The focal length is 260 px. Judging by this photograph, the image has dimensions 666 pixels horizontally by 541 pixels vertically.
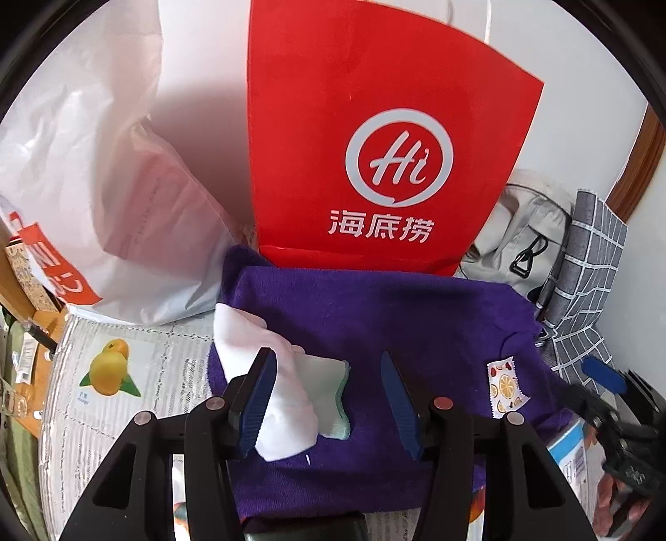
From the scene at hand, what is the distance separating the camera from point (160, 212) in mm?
145

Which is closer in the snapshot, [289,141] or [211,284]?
[289,141]

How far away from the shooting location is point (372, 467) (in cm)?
16.8

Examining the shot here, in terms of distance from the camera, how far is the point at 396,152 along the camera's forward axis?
6.41 inches

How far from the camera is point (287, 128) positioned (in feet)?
0.48

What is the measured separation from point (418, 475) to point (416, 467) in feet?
0.04

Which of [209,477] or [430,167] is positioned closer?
[209,477]

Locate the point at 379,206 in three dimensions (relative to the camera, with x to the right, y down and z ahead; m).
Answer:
(0.042, -0.069, 0.202)

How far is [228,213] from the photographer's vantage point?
0.760 feet

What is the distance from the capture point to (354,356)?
0.23 meters

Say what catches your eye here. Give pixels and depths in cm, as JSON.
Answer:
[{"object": "white sock", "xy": [287, 395], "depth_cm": 14.4}, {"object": "purple towel", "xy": [375, 316], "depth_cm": 26.1}]

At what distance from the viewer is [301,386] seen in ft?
0.52

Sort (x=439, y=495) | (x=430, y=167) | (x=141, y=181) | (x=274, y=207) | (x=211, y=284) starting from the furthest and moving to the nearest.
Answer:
(x=211, y=284) > (x=274, y=207) > (x=430, y=167) > (x=141, y=181) > (x=439, y=495)

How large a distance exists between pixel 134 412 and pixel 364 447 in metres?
0.21

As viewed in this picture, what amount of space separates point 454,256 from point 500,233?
0.08m

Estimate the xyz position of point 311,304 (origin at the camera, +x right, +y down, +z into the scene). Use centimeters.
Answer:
(-1.6, 1.5, 24.8)

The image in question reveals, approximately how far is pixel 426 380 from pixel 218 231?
0.24 m

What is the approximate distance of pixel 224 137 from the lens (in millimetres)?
221
